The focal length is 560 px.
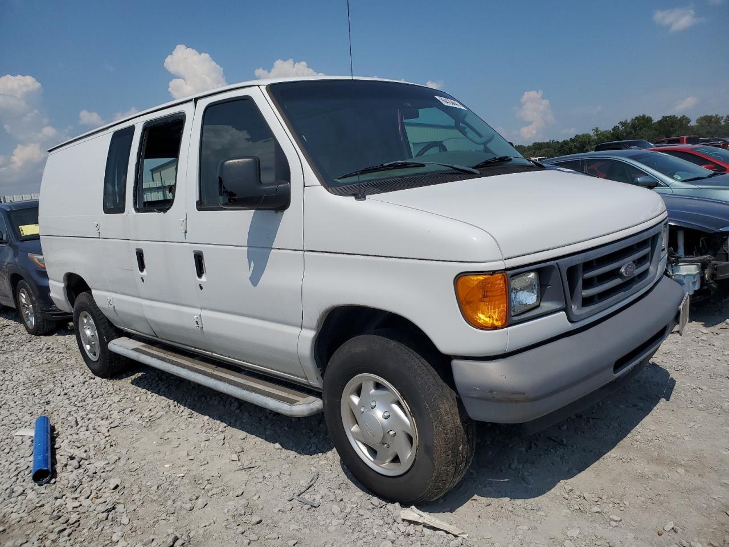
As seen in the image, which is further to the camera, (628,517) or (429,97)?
(429,97)

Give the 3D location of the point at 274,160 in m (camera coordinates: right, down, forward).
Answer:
(-0.51, -0.64, 3.20)

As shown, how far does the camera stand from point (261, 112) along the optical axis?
3297mm

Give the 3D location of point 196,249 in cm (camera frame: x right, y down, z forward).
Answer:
(-111, -16, 372)

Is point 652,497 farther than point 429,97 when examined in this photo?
No

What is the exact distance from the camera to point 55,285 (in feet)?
19.2

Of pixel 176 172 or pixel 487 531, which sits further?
pixel 176 172

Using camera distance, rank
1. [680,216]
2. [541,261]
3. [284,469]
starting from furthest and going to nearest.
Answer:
[680,216]
[284,469]
[541,261]

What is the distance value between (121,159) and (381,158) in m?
2.55

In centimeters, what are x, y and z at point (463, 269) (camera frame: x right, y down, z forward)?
(42, -2, 237)

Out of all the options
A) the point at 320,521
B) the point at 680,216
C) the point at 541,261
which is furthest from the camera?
the point at 680,216

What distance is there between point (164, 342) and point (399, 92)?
8.77ft

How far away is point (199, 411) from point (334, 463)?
1.56 m

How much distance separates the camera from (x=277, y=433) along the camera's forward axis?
4.00m

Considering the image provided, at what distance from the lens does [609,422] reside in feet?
11.8

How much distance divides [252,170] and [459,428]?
1.67 meters

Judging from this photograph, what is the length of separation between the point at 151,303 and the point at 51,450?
1.23 metres

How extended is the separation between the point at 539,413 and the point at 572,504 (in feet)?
2.41

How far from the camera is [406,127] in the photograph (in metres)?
3.65

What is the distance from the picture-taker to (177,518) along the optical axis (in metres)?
3.11

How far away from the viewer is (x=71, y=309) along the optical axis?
575 centimetres

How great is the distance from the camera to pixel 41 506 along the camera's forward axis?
3.36m

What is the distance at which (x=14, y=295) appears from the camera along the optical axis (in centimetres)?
794
